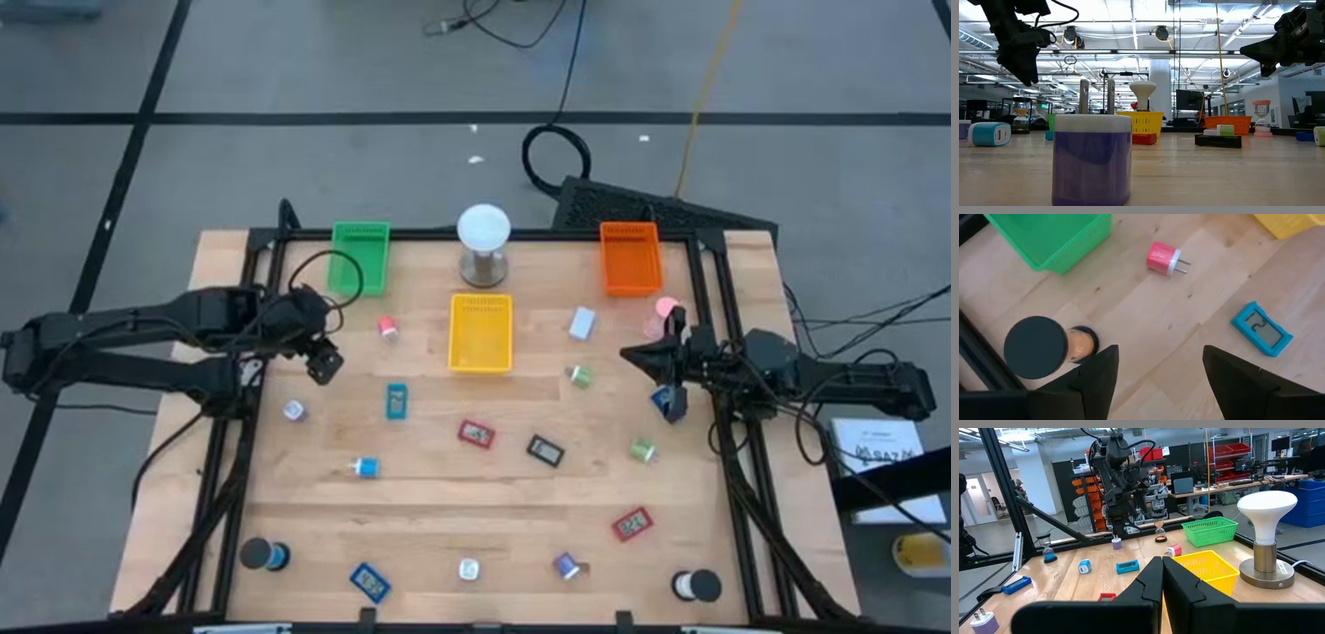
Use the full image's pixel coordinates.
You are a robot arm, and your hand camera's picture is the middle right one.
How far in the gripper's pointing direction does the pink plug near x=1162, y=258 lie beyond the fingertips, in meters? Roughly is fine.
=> ~0.13 meters.
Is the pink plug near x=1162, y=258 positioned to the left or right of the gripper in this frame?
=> Right.
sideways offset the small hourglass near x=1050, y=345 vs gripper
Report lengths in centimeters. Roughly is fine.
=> Left: 8 centimeters.
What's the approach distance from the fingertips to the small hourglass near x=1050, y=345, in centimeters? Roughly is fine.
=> ~2 centimeters.
